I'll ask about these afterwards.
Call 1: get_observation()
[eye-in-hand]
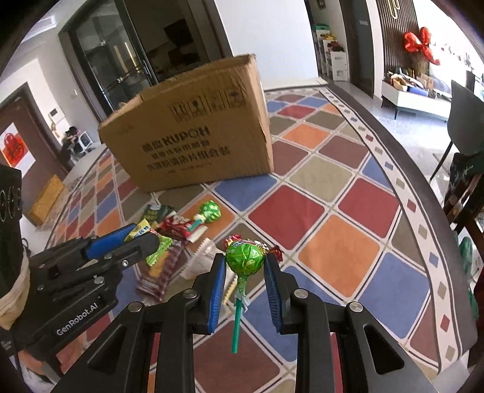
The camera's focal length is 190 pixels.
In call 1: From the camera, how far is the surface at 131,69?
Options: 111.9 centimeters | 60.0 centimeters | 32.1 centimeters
111.9 centimeters
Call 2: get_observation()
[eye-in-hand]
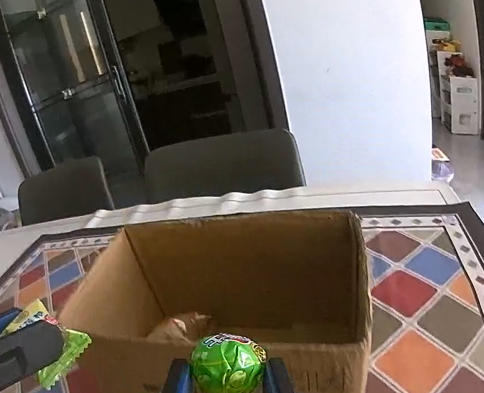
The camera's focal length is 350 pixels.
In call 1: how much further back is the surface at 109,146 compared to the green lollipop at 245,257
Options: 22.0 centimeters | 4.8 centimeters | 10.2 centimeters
10.2 centimeters
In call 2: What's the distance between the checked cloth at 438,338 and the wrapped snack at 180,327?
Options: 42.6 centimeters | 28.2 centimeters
28.2 centimeters
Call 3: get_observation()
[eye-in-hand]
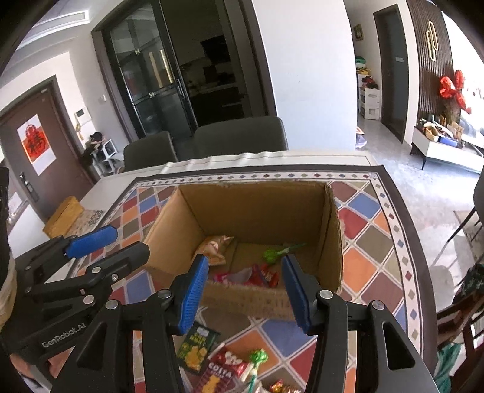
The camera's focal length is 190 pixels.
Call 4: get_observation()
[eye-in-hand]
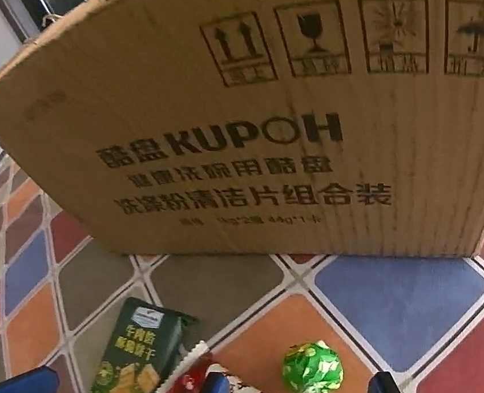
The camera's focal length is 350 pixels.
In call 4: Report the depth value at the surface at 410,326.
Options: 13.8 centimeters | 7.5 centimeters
13.8 centimeters
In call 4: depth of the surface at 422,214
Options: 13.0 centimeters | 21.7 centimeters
13.0 centimeters
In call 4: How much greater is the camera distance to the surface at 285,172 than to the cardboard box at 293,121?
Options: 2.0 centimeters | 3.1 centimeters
2.0 centimeters
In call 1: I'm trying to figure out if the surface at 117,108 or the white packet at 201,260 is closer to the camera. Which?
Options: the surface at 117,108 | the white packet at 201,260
the white packet at 201,260
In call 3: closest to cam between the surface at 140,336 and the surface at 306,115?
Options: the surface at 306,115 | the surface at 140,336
the surface at 140,336
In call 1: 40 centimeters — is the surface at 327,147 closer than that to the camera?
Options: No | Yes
Yes
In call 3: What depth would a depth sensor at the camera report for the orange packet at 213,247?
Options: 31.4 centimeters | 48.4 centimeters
31.4 centimeters
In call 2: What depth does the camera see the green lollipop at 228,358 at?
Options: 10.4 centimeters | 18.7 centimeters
10.4 centimeters
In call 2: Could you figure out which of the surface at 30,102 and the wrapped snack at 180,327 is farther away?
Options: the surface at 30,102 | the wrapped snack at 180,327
the surface at 30,102
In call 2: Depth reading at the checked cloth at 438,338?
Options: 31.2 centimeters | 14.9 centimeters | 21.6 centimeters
31.2 centimeters
